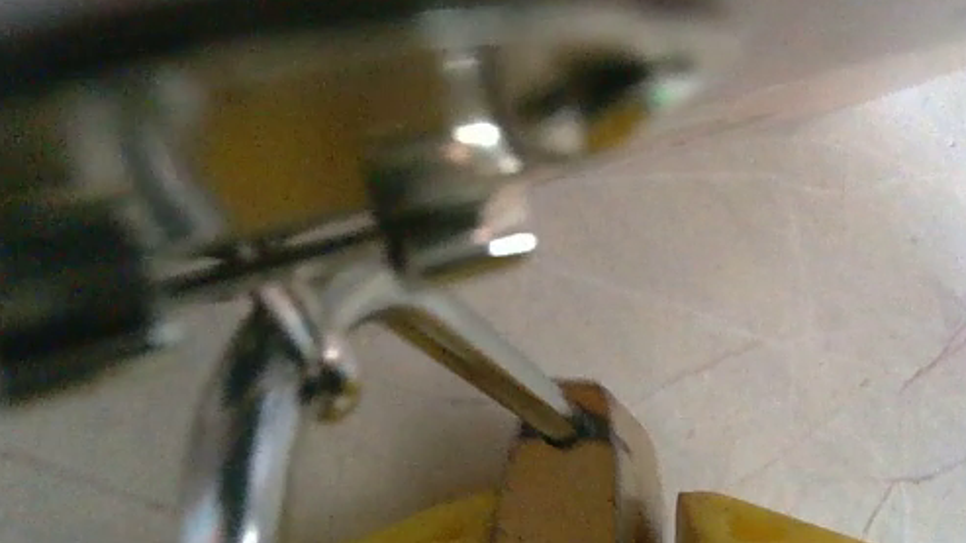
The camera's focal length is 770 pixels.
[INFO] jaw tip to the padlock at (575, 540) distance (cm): 1.4
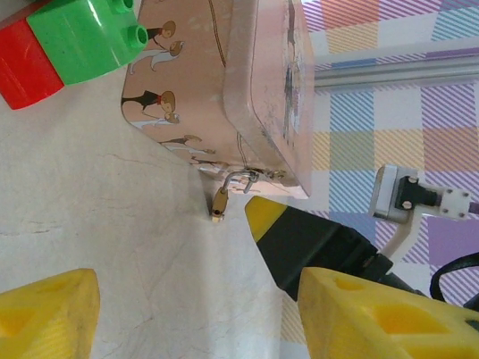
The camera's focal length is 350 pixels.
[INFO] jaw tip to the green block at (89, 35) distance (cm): 10.7
